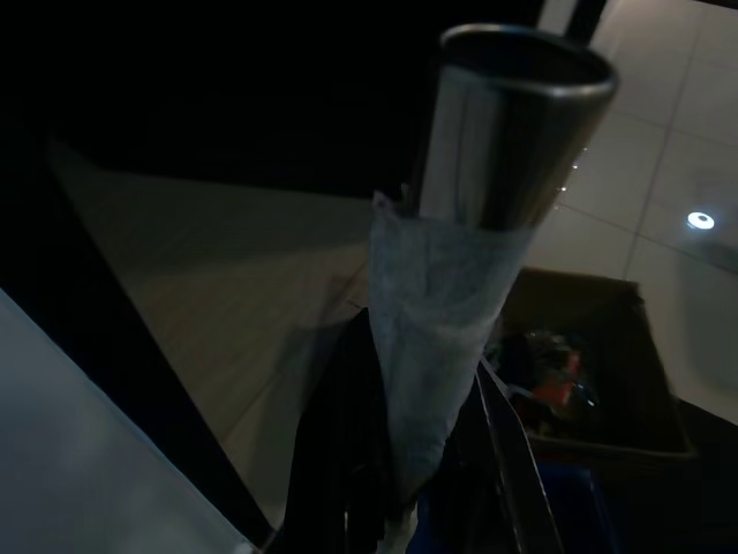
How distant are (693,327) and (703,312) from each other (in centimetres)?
4.7

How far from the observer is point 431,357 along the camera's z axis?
6.0 centimetres

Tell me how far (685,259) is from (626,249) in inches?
4.60

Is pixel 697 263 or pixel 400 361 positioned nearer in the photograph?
pixel 400 361

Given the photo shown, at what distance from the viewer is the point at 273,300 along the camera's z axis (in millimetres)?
799

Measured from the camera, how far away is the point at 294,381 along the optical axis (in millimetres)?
735

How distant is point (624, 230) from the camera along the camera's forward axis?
3.140 ft

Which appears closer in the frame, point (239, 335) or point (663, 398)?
point (663, 398)

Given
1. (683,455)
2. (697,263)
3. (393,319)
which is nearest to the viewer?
(393,319)

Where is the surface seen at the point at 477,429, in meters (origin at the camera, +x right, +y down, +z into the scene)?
(0.015, 0.022, 0.068)

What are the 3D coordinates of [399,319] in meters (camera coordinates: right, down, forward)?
(0.004, 0.005, 0.060)

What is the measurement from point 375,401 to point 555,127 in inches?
1.69

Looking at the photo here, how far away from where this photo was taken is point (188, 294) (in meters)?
0.792

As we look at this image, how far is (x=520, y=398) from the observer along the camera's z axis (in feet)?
2.182

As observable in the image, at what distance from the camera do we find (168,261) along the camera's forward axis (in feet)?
2.695

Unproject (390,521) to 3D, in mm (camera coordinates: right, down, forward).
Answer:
(3, 37, 72)

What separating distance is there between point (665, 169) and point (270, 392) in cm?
101.4

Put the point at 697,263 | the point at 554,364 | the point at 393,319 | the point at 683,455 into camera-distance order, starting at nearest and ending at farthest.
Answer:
1. the point at 393,319
2. the point at 683,455
3. the point at 554,364
4. the point at 697,263

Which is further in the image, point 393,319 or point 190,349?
point 190,349

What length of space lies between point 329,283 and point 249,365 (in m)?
0.195

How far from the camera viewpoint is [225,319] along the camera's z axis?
0.776m

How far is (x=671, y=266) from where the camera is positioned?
90.9 cm
